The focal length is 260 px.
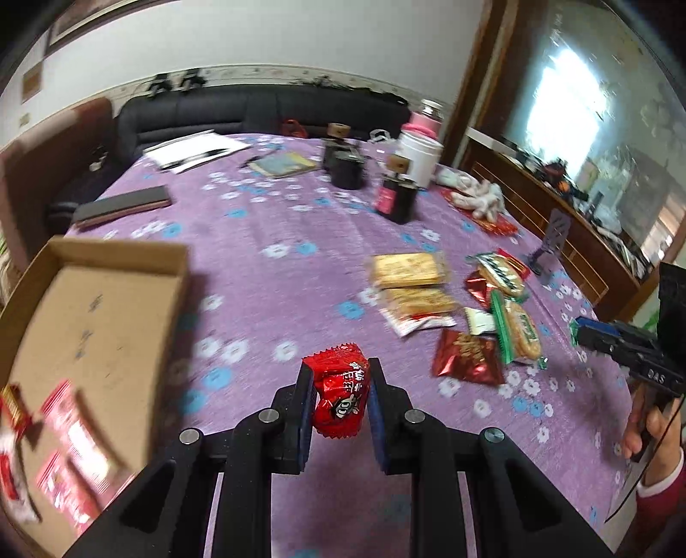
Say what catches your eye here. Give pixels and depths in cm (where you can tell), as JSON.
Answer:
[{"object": "dark red packet", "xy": [466, 359], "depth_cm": 20.7}, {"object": "white container", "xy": [422, 157], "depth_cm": 42.8}, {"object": "small red snack packet", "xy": [341, 397], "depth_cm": 9.9}, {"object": "open cardboard box", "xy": [85, 335]}, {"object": "dark phone case", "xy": [124, 203], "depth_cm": 26.3}, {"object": "phone stand", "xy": [554, 235], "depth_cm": 33.7}]

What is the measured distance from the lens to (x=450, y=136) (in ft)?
4.499

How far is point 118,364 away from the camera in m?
0.144

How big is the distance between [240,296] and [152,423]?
0.444ft

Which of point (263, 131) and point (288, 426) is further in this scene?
point (263, 131)

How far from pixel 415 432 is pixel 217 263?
0.238 meters

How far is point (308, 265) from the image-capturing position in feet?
0.882

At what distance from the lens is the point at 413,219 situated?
0.382 meters

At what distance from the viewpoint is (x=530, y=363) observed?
0.231 meters

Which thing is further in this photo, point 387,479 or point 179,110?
point 179,110

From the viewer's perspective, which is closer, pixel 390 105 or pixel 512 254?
pixel 512 254

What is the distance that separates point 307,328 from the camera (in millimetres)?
217

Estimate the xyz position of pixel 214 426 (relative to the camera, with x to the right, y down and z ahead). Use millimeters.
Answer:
(-82, 86, 145)

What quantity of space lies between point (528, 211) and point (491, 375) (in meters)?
1.069

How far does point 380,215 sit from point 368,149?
17.2 centimetres

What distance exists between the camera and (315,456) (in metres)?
0.147

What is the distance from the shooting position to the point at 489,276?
1.005 ft

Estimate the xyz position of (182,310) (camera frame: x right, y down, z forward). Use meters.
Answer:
(-0.134, 0.013, 0.198)
